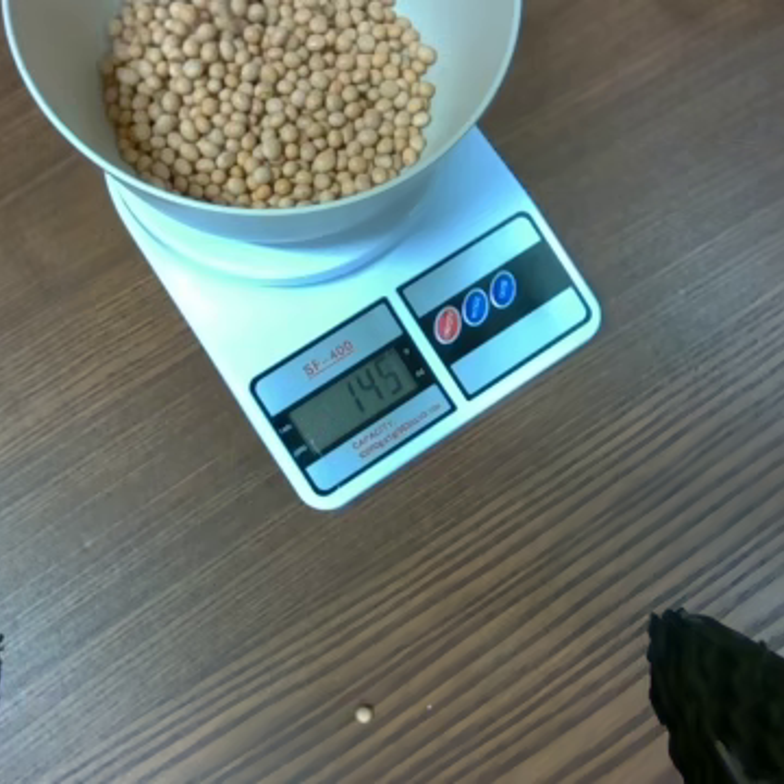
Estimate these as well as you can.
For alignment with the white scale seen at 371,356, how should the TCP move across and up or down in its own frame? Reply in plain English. Move the gripper 12 millimeters right and 42 millimeters down.
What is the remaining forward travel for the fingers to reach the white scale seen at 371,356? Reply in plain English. Still 197 millimeters.
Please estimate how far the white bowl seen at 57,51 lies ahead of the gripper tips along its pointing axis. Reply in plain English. I'd say 192 millimeters.
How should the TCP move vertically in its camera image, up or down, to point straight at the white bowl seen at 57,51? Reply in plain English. Move up in the image.
